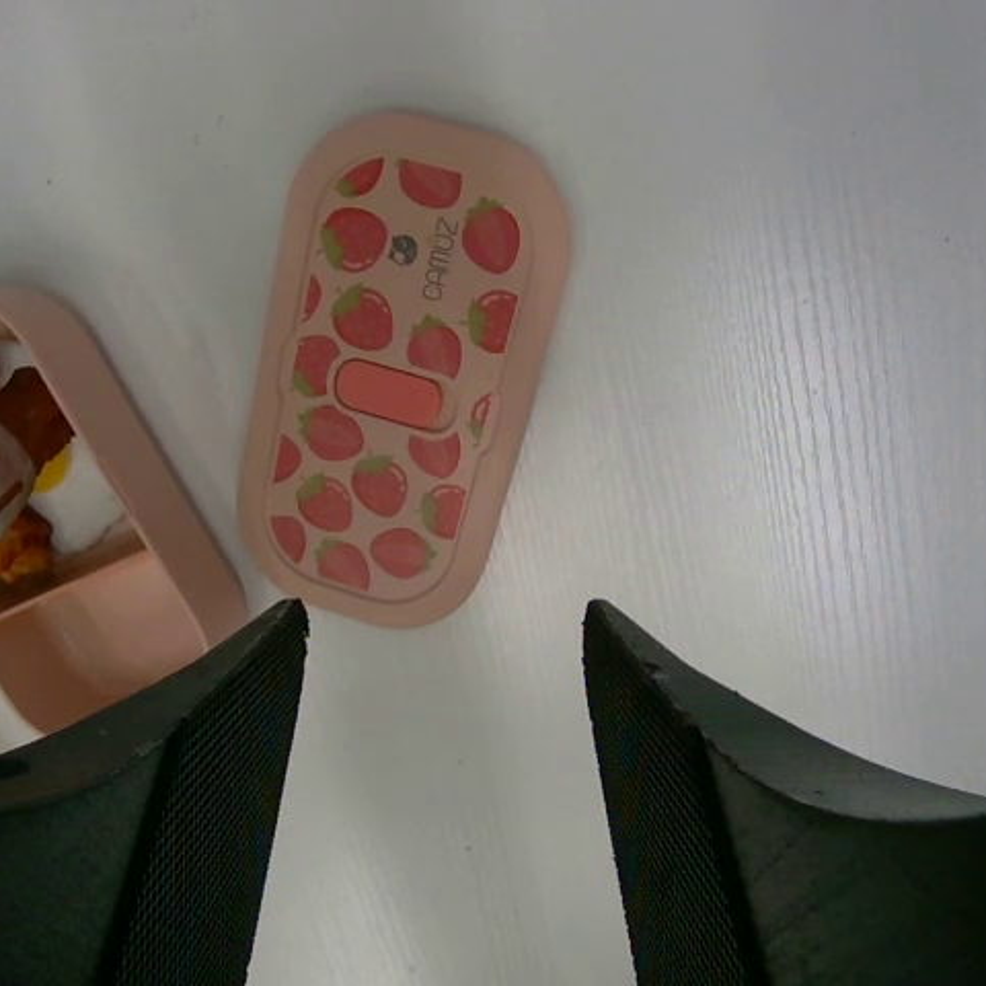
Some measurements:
<question>Does the pink lunch box tray at [140, 604] lie on the left-hand or right-hand side of the gripper?</question>
<answer>left</answer>
<question>Sideways move to line up with the strawberry-spotted lid at [424, 245], please.</question>
<answer>left 0.8 centimetres</answer>
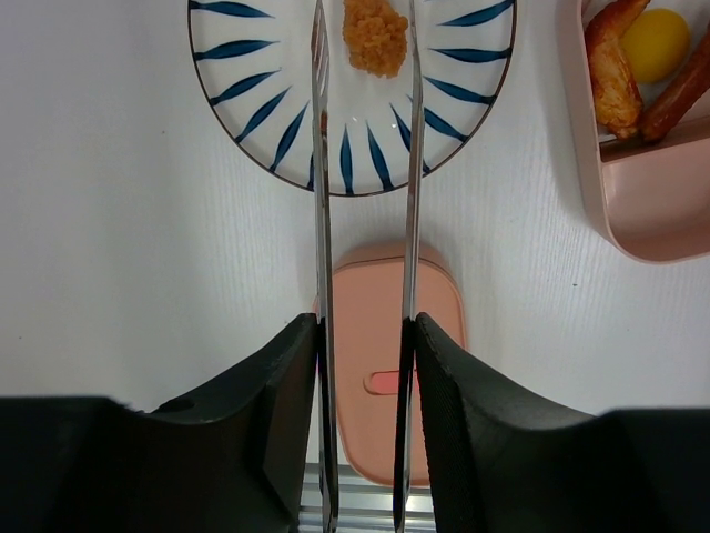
<question>Does the striped plate at [250, 43] lie on the left-hand or right-hand side of the gripper?</question>
<answer>left</answer>
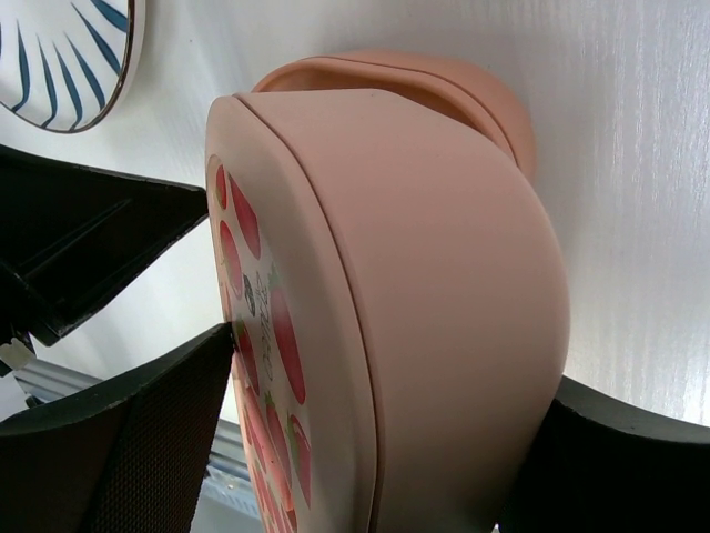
<question>Does the round white plate at [70, 52] lie on the left-hand or right-hand side of the gripper?</question>
<answer>left</answer>
